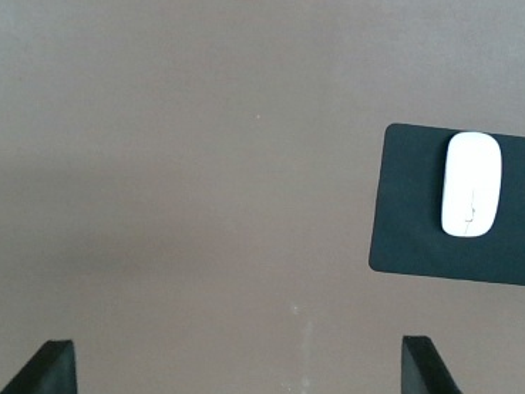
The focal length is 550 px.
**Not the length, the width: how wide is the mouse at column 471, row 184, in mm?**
60 mm

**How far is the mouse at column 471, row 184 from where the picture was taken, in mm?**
571 mm

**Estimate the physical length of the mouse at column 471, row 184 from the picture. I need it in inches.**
4.3 in

